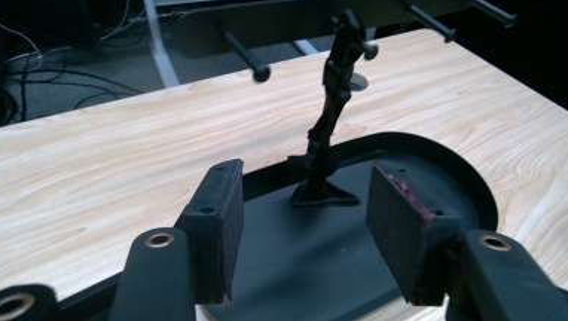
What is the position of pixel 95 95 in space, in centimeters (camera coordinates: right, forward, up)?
(-79.5, 133.2, 27.3)

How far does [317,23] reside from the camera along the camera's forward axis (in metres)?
0.189

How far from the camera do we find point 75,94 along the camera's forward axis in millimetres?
1325

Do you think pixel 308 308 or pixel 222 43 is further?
pixel 308 308

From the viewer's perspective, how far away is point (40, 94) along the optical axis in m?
1.310

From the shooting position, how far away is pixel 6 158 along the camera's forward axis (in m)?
0.327

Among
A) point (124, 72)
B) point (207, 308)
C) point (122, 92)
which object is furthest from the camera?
point (124, 72)

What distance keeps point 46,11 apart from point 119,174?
1.393m

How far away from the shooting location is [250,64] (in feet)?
0.470

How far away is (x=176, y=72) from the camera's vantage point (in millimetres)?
1473

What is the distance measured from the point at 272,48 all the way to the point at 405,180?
66.57 inches

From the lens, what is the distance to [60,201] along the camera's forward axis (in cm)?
30.0

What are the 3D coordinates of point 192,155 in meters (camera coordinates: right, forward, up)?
(-0.102, 0.354, 0.006)

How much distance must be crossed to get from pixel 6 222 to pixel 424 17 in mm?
379

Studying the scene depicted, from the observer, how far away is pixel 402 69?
50.8 cm

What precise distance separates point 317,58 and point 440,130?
0.690 ft

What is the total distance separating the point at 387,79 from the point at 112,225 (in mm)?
409

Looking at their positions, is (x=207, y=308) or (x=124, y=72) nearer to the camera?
(x=207, y=308)

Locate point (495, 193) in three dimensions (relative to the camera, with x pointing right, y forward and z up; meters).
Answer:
(0.230, 0.355, -0.037)

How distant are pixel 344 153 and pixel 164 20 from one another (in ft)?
5.797

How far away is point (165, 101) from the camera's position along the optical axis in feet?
1.340

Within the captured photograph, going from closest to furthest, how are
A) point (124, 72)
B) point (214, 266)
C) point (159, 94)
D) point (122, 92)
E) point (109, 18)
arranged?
point (214, 266), point (159, 94), point (122, 92), point (124, 72), point (109, 18)
